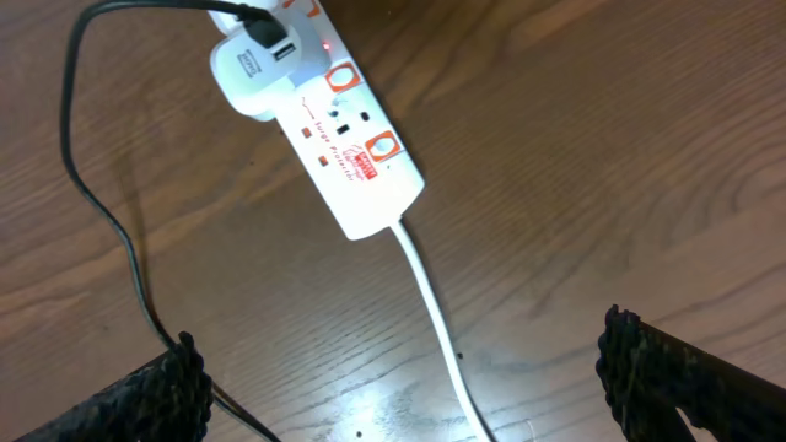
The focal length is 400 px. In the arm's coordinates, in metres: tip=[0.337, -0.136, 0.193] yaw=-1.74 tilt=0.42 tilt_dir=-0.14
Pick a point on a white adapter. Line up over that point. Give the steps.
White adapter: pixel (292, 81)
Going straight down, the gripper lands at: (394, 264)
Gap right in the picture: about -0.061 m
Gap up in the picture: about 0.116 m
Picture right, in the arm's axes = (cos(yaw), sin(yaw)) = (cos(-1.74), sin(-1.74)) = (-0.168, -0.986)
Picture up, in the arm's axes = (-sin(yaw), cos(yaw)) = (0.986, -0.168)
Move = gap right * picture right + gap up * picture up = -0.061 * (-0.168, -0.986) + 0.116 * (0.986, -0.168) = (0.125, 0.041) m
New position = tip + move = (0.337, -0.136) + (0.125, 0.041) = (0.462, -0.095) m
Length of the move = sqrt(0.125^2 + 0.041^2) = 0.132 m
Lined up to begin with (within 0.02 m)? 0.132 >= 0.02, so no
